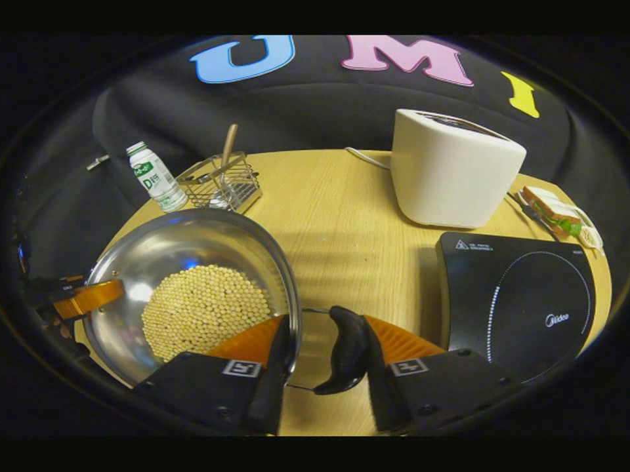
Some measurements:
> Which object has the greater depth, pixel (375, 185) or pixel (180, 307)?
A) pixel (180, 307)
B) pixel (375, 185)
B)
> Which object has the greater depth, pixel (332, 105) or pixel (233, 282)?
A) pixel (332, 105)
B) pixel (233, 282)
A)
> Which object has the greater depth, pixel (225, 230) or pixel (350, 191)?
A) pixel (225, 230)
B) pixel (350, 191)
B)
> What is the true 3D distance from pixel (180, 307) to pixel (387, 364)?
A) 13 centimetres
B) 21 centimetres
C) 8 centimetres
B)
> Let me know the depth of pixel (387, 364).
A) 18 centimetres
B) 6 centimetres
C) 11 centimetres
D) 31 centimetres
B)
> Tell me how far it is between pixel (332, 105) and pixel (233, 282).
A) 55 centimetres
B) 25 centimetres
A)
